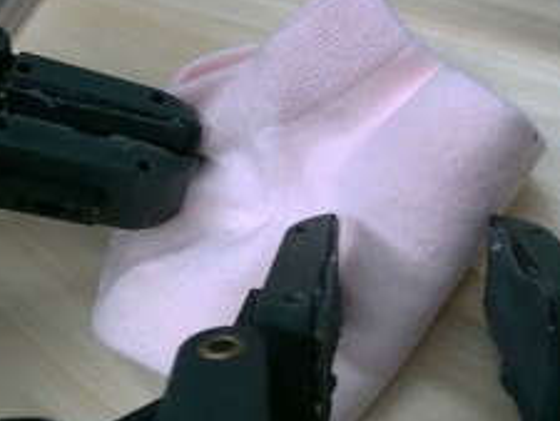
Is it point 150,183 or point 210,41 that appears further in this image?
point 210,41

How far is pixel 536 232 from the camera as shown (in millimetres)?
83

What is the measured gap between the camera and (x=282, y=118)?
0.416 feet

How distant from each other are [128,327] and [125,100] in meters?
0.05

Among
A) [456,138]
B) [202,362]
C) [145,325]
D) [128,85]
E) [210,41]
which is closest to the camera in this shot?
[202,362]

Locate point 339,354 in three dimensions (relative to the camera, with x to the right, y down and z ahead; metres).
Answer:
(0.011, 0.026, 0.096)

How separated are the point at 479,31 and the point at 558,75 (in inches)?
1.00

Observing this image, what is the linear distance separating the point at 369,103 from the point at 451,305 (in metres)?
0.05

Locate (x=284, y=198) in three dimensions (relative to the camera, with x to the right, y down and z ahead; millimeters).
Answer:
(1, -3, 111)

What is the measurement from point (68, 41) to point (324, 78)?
138 millimetres

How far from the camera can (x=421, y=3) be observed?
14.8cm

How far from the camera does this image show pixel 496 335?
86 millimetres

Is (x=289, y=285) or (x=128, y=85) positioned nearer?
(x=289, y=285)

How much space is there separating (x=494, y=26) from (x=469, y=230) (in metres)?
0.07

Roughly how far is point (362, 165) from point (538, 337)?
0.04 metres

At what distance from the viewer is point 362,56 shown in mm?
104

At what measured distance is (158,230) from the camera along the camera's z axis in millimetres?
136

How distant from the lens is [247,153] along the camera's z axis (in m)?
0.13

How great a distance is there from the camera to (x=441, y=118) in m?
0.09

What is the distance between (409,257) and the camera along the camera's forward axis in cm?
9.1

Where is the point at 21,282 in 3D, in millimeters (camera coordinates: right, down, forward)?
(-80, 23, 183)

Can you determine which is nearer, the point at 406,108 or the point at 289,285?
the point at 289,285

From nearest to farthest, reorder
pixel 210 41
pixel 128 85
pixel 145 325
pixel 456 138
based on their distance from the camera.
pixel 456 138, pixel 145 325, pixel 128 85, pixel 210 41
